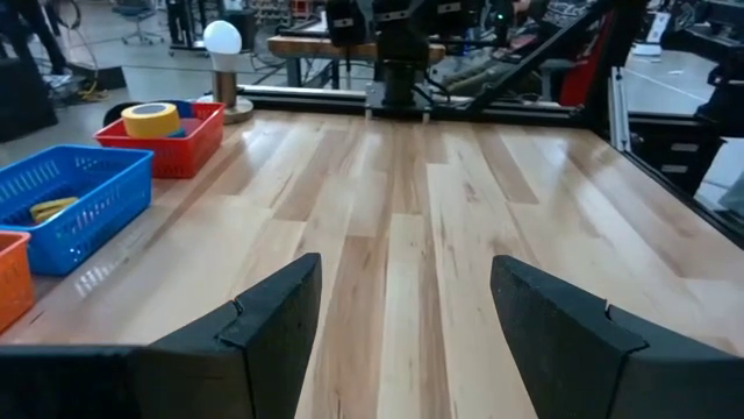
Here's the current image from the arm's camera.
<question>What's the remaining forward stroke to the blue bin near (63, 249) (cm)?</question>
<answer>17.8</answer>
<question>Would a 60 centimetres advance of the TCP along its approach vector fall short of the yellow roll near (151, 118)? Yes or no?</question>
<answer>no</answer>
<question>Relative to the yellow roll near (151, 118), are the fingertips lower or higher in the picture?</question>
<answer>lower</answer>
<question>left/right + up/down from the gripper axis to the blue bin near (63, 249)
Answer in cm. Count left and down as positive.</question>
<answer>[26.5, 7.6]</answer>
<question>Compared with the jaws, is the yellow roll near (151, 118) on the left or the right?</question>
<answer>left</answer>
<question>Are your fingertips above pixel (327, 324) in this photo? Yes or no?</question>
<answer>yes</answer>
